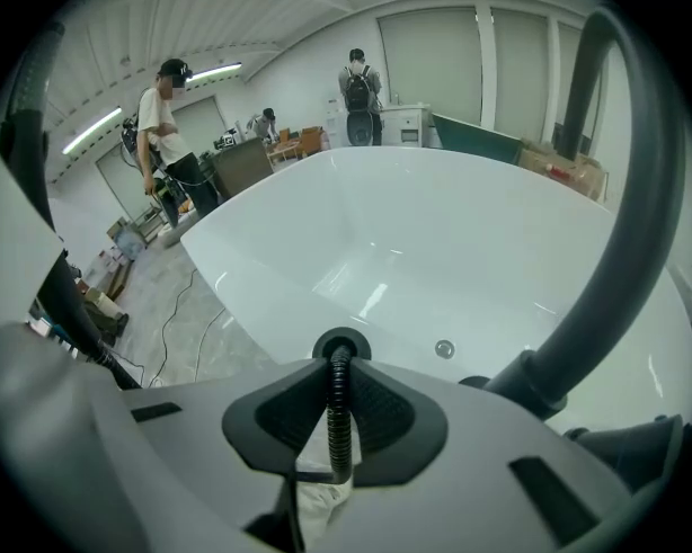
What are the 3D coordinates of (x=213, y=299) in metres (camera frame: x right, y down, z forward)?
(-0.936, 0.160, 1.013)

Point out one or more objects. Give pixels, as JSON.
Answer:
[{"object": "holder", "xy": [357, 342]}]

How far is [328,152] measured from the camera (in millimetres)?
689

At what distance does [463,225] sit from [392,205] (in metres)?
0.295

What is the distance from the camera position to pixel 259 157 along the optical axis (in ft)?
3.918

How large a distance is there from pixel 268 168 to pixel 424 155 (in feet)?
4.560

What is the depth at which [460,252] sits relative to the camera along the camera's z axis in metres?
0.607

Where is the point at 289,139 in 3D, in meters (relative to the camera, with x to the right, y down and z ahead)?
(-1.544, -3.800, 3.793)

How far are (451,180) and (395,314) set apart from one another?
540mm

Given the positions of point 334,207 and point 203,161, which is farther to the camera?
point 203,161

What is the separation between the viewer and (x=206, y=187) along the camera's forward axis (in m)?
0.957

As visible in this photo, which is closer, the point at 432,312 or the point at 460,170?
the point at 460,170

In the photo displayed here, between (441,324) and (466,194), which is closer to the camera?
(466,194)

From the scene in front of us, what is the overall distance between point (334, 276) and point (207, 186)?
1198 millimetres

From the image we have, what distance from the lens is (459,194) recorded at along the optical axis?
1.638ft

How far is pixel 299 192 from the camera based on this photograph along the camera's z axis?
0.632 meters

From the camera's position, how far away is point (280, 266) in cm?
63.8

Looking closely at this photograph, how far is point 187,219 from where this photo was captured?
1977 millimetres
